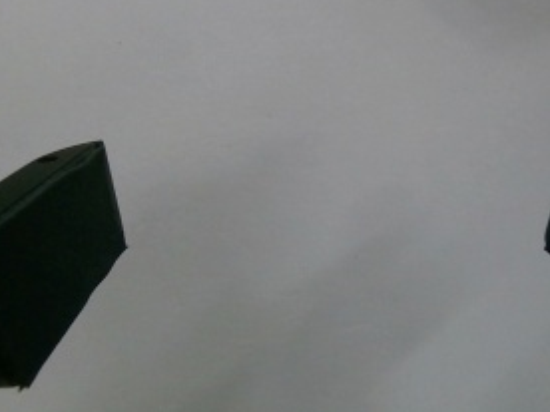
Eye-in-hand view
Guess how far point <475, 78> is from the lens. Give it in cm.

23.3 cm

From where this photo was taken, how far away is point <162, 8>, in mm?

268 mm

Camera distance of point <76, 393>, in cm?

15.0 cm

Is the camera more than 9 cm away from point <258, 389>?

yes

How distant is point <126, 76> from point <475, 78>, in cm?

19.1 cm

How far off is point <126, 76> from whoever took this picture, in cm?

23.5 cm

